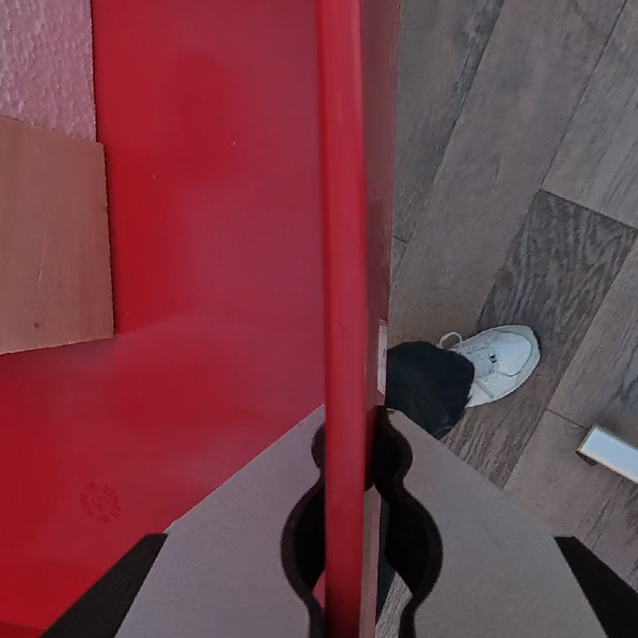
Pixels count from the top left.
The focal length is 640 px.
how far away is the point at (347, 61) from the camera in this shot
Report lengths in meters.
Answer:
0.088 meters.
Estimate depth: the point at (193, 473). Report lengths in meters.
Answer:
0.198 meters.
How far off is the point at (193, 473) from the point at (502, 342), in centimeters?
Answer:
87.2 centimeters.
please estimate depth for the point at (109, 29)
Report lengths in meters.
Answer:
0.191 meters.
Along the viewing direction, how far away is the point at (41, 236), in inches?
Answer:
6.8 inches.
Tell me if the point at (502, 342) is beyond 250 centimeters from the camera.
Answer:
No.
